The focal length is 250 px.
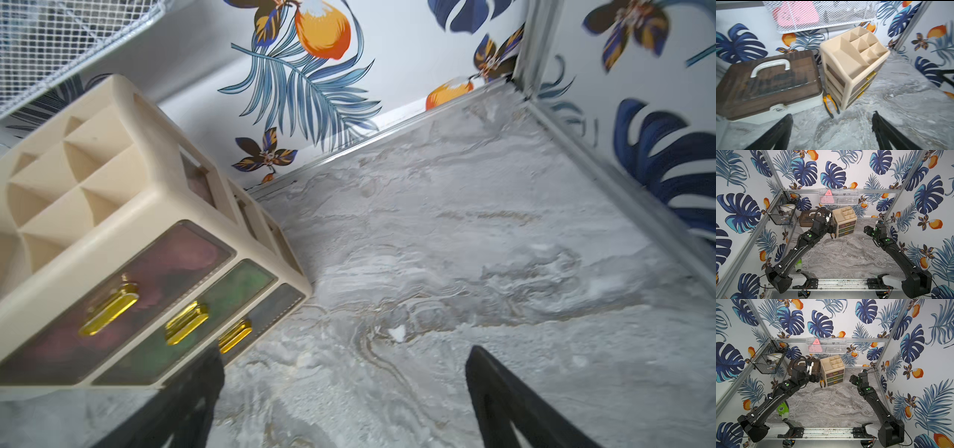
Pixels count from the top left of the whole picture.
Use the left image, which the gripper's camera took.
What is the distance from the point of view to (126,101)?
23.2cm

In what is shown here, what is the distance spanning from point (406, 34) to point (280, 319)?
452 mm

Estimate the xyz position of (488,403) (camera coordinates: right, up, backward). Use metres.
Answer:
(0.047, -0.057, -0.084)

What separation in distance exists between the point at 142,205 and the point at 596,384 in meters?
0.424

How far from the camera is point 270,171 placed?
549mm

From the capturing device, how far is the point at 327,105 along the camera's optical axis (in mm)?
461

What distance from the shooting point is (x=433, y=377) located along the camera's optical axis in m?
0.283

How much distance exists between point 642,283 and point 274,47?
532 millimetres

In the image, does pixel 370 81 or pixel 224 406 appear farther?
pixel 370 81

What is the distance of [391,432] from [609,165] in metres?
0.430

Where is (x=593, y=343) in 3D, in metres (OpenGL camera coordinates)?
(0.252, -0.118, -0.256)

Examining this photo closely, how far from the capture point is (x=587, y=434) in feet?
0.744

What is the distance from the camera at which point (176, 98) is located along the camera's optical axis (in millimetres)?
403

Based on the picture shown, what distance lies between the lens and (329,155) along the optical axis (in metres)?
0.522

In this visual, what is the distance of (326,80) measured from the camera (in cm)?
42.7

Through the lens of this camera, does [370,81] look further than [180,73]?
Yes

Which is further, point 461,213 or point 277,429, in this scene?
point 461,213
